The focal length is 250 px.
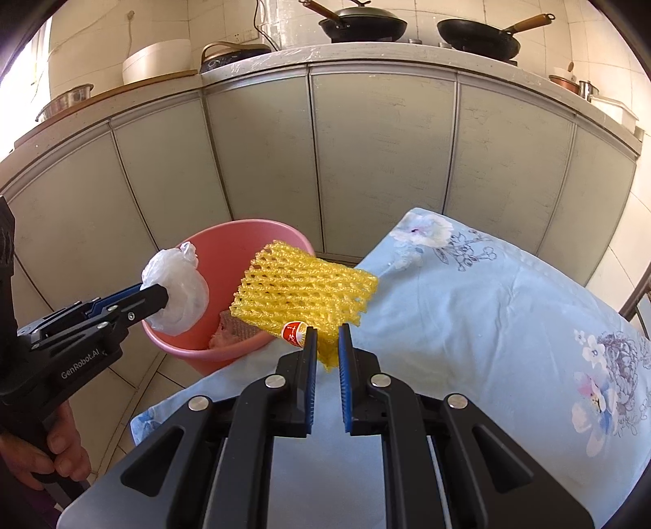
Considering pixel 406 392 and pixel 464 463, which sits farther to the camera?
pixel 406 392

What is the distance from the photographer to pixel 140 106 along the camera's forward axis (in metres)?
0.416

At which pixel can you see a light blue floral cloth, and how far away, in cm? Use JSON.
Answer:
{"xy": [488, 301], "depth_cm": 22.5}

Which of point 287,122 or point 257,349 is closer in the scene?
point 257,349

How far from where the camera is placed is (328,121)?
617 mm

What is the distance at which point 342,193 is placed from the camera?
76.6 cm

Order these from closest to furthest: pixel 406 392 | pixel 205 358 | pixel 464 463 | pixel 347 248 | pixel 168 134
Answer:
1. pixel 464 463
2. pixel 406 392
3. pixel 205 358
4. pixel 168 134
5. pixel 347 248

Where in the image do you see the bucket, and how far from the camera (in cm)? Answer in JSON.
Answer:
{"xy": [244, 240], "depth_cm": 36.3}

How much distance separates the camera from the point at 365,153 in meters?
0.657

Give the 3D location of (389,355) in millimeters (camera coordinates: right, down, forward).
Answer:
(53, 73, 198)

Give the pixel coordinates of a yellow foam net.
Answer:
(303, 293)

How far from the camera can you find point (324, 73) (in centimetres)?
52.1

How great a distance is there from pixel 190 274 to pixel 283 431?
14.1 centimetres

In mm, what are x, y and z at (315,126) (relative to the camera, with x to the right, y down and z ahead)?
(-31, -409, 637)

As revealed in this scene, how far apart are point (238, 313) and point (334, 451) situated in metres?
0.117

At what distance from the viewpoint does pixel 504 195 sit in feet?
1.926

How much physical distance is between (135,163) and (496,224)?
107.2cm

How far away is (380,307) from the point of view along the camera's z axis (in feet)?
0.774

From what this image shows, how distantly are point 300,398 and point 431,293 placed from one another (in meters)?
0.206

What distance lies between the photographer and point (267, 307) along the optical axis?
14.1 cm
